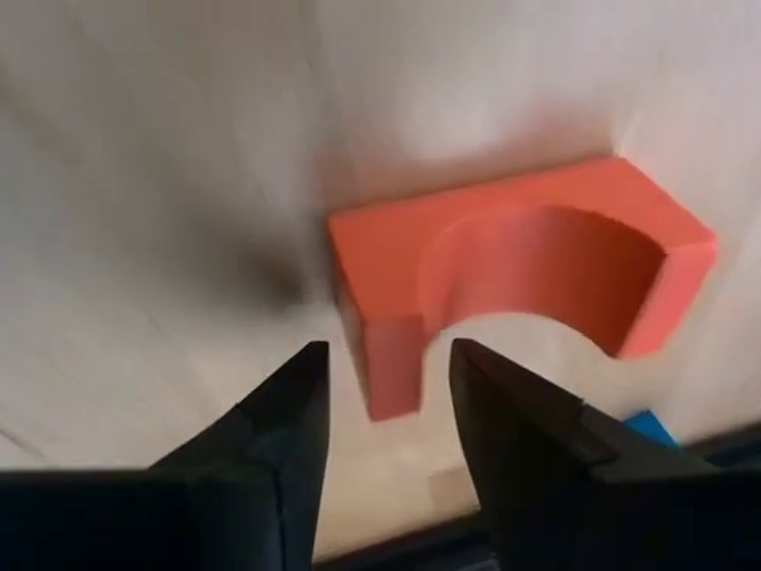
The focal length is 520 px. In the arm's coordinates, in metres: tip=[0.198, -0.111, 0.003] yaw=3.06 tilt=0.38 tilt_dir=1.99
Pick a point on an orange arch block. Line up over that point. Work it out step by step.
Orange arch block: pixel (569, 245)
Going straight down, the gripper lands at: (389, 375)
Offset right in the picture ≈ 0.036 m
Offset up in the picture ≈ 0.027 m
Picture right, in the arm's axes = (cos(yaw), sin(yaw)) = (cos(3.06), sin(3.06)) = (-0.997, 0.082)
Picture up, in the arm's axes = (-sin(yaw), cos(yaw)) = (-0.082, -0.997)
Move = offset right × picture right + offset up × picture up = 0.036 × (-0.997, 0.082) + 0.027 × (-0.082, -0.997) = (-0.038, -0.024) m
New position = tip + move = (0.198, -0.111) + (-0.038, -0.024) = (0.160, -0.135) m
Distance to move = √((-0.038)² + (-0.024)²) = 0.045 m
Lined up to begin with (within 0.02 m)? 0.045 ≥ 0.02, so no
